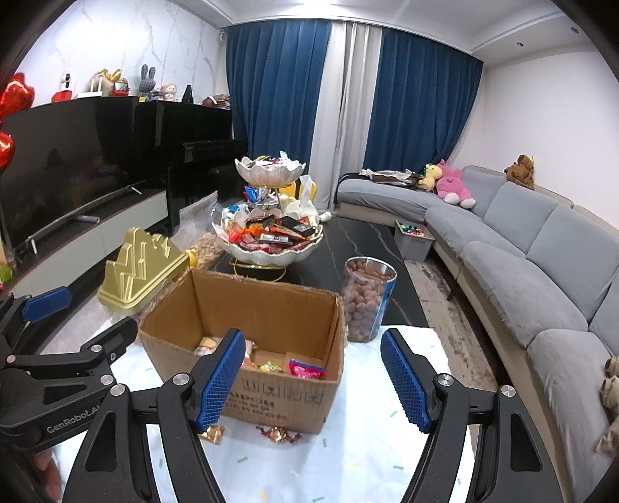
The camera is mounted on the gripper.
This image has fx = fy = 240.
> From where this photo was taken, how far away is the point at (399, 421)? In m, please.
0.29 m.
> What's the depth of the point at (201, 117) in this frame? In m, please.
1.81 m.
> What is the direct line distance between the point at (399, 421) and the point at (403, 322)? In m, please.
0.26 m.
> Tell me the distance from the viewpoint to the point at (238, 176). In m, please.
2.32 m.
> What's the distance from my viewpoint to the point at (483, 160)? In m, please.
2.02 m.
